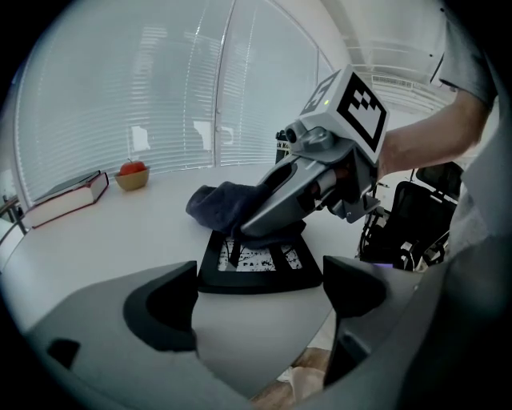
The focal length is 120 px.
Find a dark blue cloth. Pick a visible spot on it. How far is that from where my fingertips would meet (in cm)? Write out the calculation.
Where the fingertips would meet: at (267, 257), depth ~ 11.0 cm
Dark blue cloth: at (222, 208), depth ~ 13.0 cm
Ahead = object depth - fingertip depth = 13.0 - 11.0 = 2.0 cm
Right of the fingertips ~ -4.8 cm
Down from the fingertips ~ -4.7 cm
Straight-line distance = sqrt(ahead**2 + right**2 + down**2) = sqrt(2.0**2 + (-4.8)**2 + (-4.7)**2) = 7.0 cm
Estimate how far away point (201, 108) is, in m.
0.472
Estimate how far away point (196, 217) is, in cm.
15.1
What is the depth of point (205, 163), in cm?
59.9
